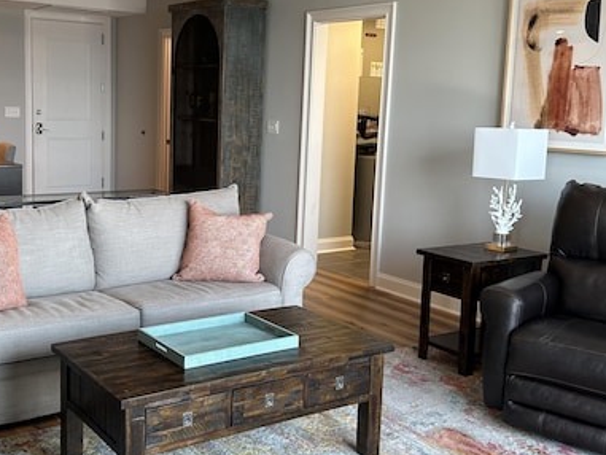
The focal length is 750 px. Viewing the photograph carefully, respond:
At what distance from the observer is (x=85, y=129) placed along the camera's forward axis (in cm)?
905

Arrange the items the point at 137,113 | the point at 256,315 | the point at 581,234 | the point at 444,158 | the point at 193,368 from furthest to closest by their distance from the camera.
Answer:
the point at 137,113 → the point at 444,158 → the point at 581,234 → the point at 256,315 → the point at 193,368

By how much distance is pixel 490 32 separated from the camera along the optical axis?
481 cm

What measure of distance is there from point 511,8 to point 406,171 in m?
1.32

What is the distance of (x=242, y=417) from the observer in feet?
8.50

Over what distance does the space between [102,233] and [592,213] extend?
2.38 m

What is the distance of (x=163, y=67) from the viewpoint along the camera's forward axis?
827cm

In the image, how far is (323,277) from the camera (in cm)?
607

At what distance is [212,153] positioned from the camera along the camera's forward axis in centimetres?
689

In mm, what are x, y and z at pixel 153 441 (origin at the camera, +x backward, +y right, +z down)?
(-2392, -477, 680)

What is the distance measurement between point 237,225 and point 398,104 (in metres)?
2.04

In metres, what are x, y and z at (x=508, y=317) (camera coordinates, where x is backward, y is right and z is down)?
(-3.40, 0.89, 0.39)

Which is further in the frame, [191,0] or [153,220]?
[191,0]

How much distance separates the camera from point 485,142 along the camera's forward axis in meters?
4.22

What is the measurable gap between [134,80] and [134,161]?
0.97 m

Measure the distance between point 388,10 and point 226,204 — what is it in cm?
216

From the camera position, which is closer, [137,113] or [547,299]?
[547,299]

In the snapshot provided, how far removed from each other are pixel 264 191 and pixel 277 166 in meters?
0.29

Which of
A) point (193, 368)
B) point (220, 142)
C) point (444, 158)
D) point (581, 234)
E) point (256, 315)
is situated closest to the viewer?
point (193, 368)

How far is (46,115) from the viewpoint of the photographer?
28.6ft

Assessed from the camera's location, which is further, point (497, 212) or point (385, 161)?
point (385, 161)

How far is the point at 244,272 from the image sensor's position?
3831 mm

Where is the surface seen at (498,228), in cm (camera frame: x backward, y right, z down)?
(-430, 108, 0)
